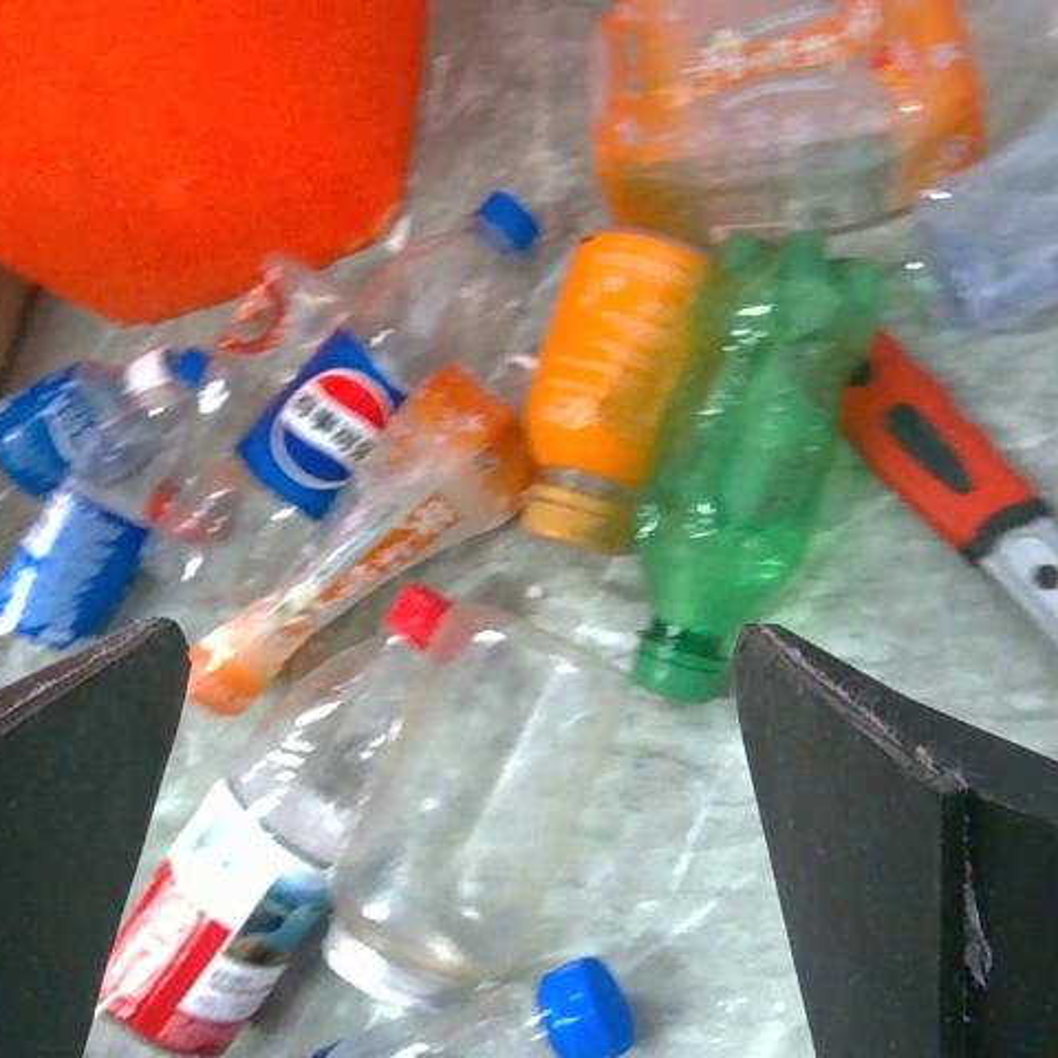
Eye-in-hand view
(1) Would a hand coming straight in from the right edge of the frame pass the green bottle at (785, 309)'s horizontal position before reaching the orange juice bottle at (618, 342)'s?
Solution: yes
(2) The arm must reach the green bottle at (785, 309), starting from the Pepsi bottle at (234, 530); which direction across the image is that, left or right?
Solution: right
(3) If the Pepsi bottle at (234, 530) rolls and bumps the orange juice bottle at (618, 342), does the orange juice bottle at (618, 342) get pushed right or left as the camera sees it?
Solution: right
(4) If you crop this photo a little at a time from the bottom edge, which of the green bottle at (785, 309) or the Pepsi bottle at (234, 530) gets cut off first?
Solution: the Pepsi bottle
